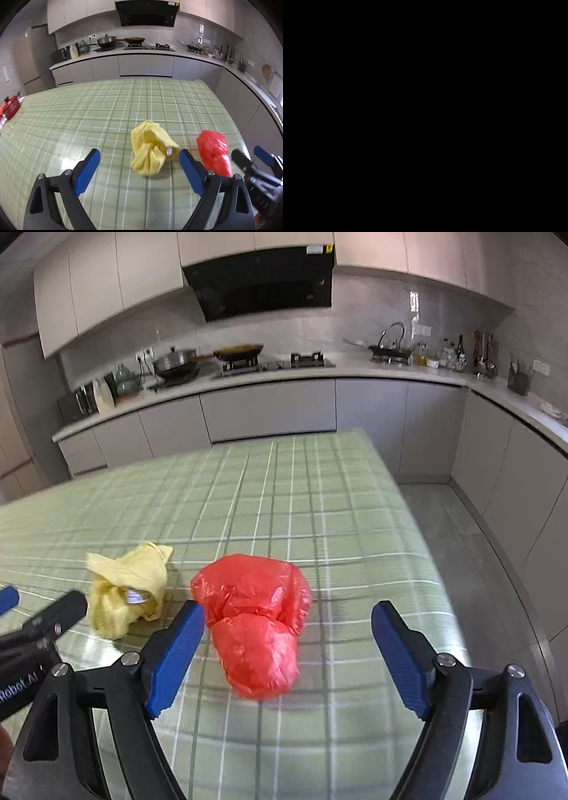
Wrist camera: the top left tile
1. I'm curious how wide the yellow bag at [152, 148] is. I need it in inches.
3.1 in
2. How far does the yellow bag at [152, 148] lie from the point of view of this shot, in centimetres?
15.8 cm
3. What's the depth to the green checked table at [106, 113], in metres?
0.283 m
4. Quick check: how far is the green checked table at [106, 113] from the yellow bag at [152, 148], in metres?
0.176 m
